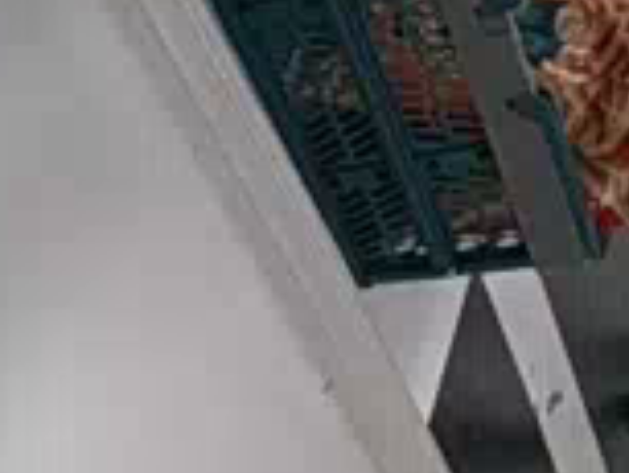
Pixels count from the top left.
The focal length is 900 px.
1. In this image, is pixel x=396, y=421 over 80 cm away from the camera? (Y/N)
N
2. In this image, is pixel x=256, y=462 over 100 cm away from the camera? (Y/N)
N
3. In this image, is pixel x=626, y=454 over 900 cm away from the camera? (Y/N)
N
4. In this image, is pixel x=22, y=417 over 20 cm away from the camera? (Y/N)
Y
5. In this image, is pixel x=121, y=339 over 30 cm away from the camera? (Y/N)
Y
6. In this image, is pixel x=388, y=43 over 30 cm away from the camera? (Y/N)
Y
